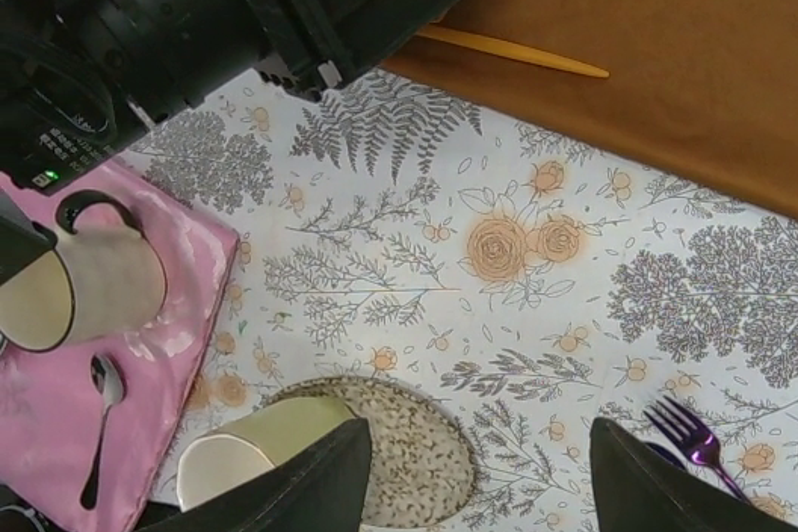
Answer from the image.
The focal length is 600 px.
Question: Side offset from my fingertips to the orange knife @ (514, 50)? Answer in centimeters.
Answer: right 1.8 cm

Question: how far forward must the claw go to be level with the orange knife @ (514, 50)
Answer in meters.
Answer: approx. 0.286 m

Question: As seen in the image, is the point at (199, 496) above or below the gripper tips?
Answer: below

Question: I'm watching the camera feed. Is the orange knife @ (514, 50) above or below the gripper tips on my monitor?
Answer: above

